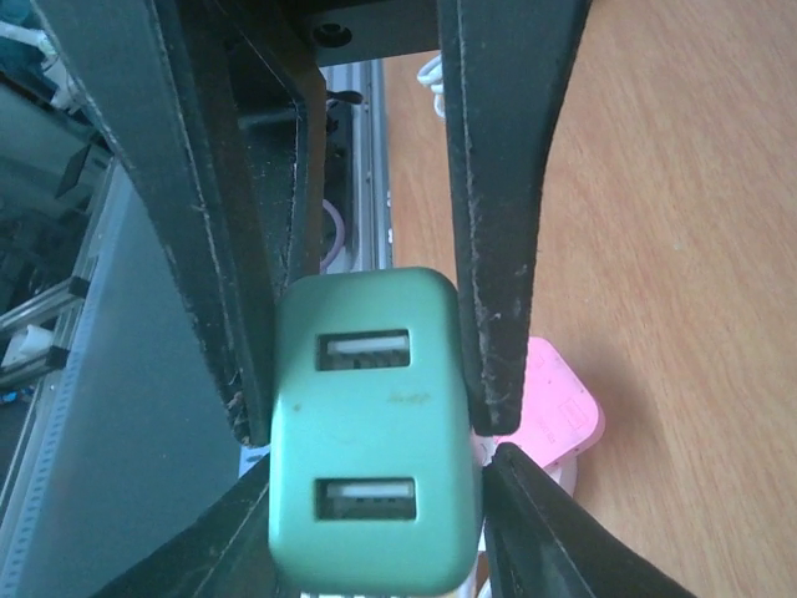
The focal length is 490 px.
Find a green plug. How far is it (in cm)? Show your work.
Position in the image: (376, 437)
Edges: (272, 432), (470, 432)
Size in pixels = 470 − 272 = 198 px
Physical size ≈ 2.5 cm
Depth = focal length × physical size ÷ size in pixels = 490 × 2.5 ÷ 198 = 6.2 cm
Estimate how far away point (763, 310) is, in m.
0.255
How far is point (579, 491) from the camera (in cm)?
27.0
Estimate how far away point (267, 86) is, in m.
0.087
